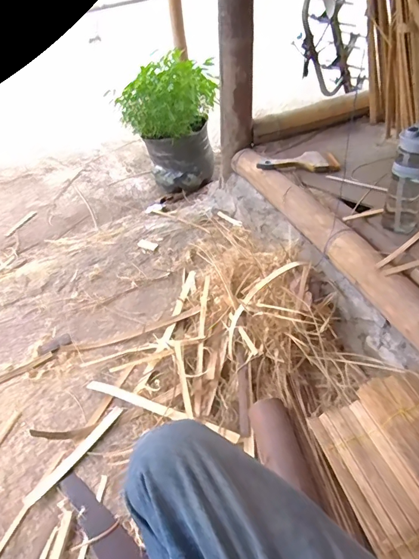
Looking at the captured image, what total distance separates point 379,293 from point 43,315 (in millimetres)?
803

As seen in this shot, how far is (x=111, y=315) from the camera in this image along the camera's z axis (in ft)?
3.471

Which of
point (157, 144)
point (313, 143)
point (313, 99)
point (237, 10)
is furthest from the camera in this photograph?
point (313, 99)

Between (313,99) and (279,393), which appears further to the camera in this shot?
(313,99)

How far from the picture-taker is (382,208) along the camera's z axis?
0.935 meters

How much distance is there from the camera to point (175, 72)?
1.277 meters

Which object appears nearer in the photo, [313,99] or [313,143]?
[313,143]

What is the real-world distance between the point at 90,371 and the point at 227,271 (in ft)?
1.359

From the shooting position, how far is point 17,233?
1.450m

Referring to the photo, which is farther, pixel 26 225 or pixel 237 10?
pixel 26 225

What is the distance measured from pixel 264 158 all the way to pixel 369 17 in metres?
0.464

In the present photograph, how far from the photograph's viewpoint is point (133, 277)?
3.768ft

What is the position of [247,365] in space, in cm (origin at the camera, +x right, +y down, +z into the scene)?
(8.1, 18.1, 87.8)

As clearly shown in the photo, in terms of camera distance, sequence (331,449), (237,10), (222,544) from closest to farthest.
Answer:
1. (222,544)
2. (331,449)
3. (237,10)

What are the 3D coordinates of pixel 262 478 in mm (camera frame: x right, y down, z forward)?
(53, 200, 420)

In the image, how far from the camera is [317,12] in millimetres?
1134

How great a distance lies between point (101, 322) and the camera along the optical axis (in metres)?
1.044

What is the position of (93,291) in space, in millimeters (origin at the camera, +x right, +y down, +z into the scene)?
(-311, 33, 1118)

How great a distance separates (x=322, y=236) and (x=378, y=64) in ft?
2.038

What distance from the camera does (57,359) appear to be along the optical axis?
0.967 metres

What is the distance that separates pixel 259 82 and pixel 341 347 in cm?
140.5

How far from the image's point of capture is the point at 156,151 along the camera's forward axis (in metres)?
1.425

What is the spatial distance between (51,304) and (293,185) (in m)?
0.701
